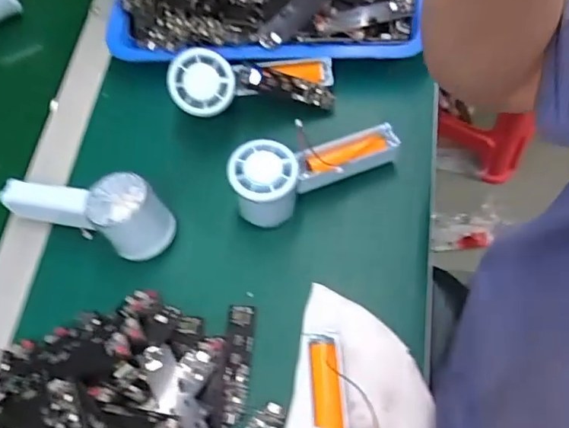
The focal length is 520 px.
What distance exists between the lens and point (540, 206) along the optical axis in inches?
49.55

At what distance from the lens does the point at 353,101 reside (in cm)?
51.9

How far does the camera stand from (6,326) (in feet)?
1.506

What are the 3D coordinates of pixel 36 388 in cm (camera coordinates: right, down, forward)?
(-18.2, 12.9, 38.9)

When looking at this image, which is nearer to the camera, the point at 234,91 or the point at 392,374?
the point at 392,374

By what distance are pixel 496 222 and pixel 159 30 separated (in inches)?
38.27

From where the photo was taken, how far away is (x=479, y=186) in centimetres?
130.0

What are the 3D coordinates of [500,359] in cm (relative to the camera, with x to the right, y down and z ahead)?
(18.5, 12.4, 43.9)

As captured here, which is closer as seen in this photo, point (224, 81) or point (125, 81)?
point (224, 81)

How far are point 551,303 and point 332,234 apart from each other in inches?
7.53

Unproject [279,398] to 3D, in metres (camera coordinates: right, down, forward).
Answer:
(-0.004, 0.144, 0.405)

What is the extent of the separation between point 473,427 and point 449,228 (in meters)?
0.777

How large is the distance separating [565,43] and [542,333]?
21.5 centimetres

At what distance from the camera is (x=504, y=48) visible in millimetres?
272

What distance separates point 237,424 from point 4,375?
0.623 ft

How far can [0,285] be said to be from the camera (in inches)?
19.08

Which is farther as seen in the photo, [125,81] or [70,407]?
[125,81]

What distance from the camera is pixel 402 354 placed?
40.4 centimetres

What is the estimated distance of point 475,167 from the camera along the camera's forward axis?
1.301 m

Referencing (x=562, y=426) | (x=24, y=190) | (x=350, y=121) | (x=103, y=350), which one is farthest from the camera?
(x=350, y=121)

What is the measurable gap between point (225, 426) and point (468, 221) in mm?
1006

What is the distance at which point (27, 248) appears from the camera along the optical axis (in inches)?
19.08

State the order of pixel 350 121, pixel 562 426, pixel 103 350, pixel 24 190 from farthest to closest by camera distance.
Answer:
pixel 350 121 → pixel 24 190 → pixel 103 350 → pixel 562 426
